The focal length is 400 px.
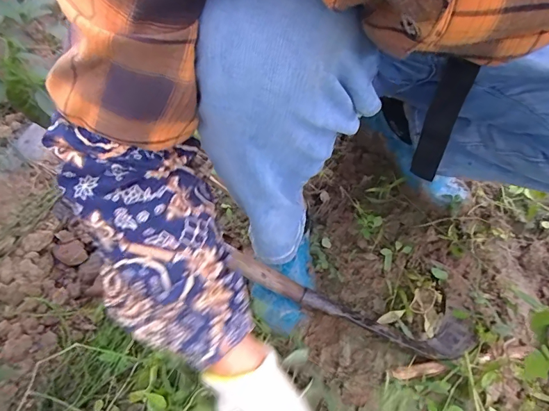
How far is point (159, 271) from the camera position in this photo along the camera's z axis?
12.13 inches

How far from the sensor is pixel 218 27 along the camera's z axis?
0.698 ft

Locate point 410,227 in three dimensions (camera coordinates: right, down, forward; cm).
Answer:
(21.8, 3.5, 63.8)

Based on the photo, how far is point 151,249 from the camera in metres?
0.306

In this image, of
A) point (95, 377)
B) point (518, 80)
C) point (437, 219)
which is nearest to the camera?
point (518, 80)

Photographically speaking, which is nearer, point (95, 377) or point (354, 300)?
point (95, 377)

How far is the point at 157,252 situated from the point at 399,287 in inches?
14.78

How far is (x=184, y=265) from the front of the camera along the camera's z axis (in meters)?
0.313

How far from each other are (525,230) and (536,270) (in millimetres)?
65

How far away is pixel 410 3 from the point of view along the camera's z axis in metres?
0.161

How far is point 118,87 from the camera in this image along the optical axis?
242mm

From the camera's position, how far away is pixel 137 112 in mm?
261

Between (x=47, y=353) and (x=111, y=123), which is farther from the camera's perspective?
(x=47, y=353)

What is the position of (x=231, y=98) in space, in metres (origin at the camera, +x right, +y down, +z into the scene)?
(-0.026, -0.063, 0.234)

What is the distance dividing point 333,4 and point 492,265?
537mm

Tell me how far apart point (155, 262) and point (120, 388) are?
0.848 ft

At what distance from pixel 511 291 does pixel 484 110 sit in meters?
0.276

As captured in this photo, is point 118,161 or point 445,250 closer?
point 118,161

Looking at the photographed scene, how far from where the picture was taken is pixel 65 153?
283 mm

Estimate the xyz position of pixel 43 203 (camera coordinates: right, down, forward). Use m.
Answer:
(-0.369, -0.004, 0.635)

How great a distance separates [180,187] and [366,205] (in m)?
0.412

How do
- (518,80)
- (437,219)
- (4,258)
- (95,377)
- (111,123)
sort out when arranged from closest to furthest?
(111,123) < (518,80) < (95,377) < (4,258) < (437,219)

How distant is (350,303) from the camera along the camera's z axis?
55.7 cm
